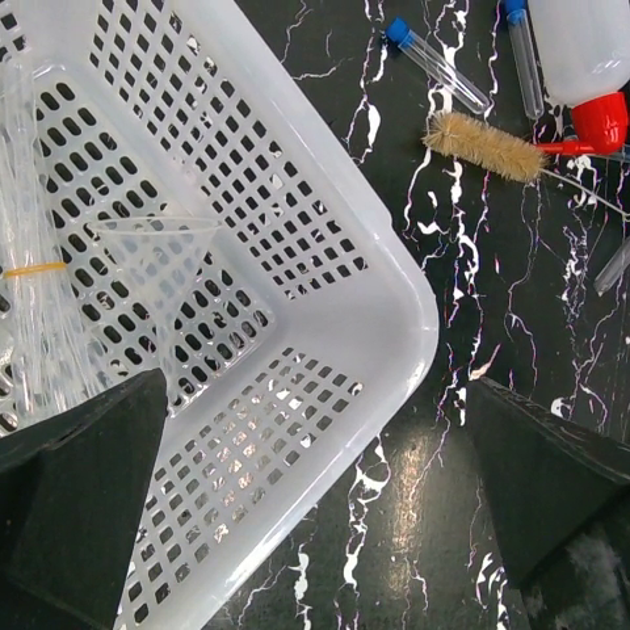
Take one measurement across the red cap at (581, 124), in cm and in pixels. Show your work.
Physical size ≈ 3.3 cm
Edges: (576, 108), (591, 152)
Size in pixels = √((591 - 576)² + (152 - 108)²) = 46 px
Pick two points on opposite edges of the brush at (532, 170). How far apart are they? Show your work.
Physical size ≈ 2.4 cm
Edges: (527, 183), (540, 150)
Size in pixels = √((540 - 527)² + (183 - 150)²) = 35 px
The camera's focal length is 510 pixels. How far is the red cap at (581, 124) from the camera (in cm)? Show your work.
Depth = focal length × physical size / size in pixels = 510 × 3.3 / 46 = 36.6 cm
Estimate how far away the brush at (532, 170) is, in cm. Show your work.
Depth = focal length × physical size / size in pixels = 510 × 2.4 / 35 = 35.0 cm
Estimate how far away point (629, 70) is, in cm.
34.6
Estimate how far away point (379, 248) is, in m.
0.220
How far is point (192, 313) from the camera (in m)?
0.289
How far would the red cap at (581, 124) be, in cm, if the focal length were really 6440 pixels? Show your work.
Depth = focal length × physical size / size in pixels = 6440 × 3.3 / 46 = 462.0 cm
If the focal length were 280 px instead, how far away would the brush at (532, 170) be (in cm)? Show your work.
Depth = focal length × physical size / size in pixels = 280 × 2.4 / 35 = 19.2 cm
